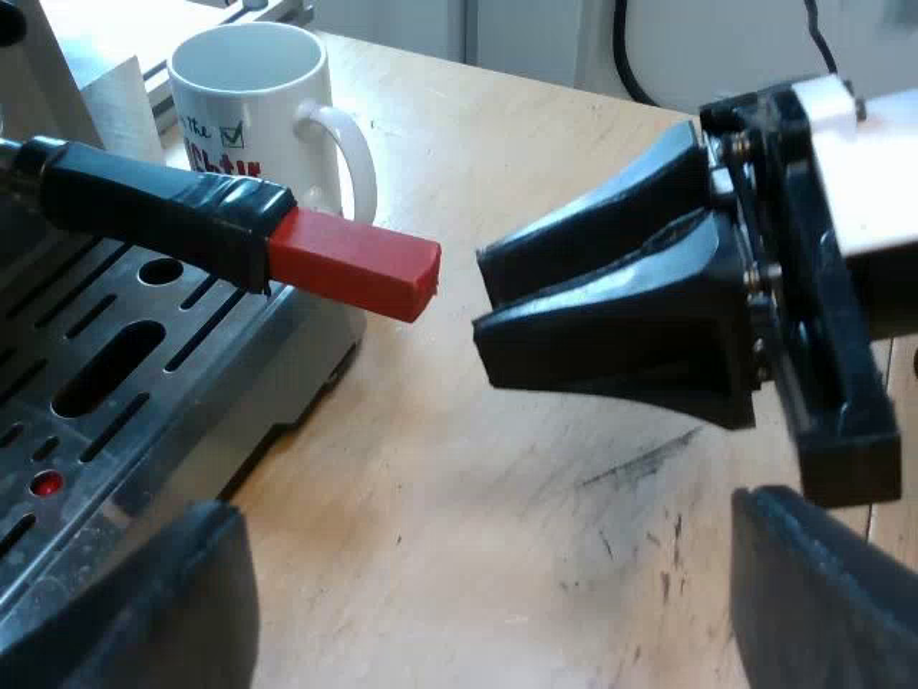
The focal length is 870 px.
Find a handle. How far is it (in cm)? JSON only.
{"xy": [159, 200], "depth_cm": 24.5}
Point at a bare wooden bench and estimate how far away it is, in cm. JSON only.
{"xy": [502, 490], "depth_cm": 37.6}
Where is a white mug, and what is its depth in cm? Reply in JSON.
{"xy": [253, 101], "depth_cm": 42.4}
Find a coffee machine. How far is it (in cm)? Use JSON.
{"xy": [309, 345], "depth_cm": 38.0}
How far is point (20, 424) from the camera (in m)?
0.321
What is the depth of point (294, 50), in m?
0.475
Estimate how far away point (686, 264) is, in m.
0.205
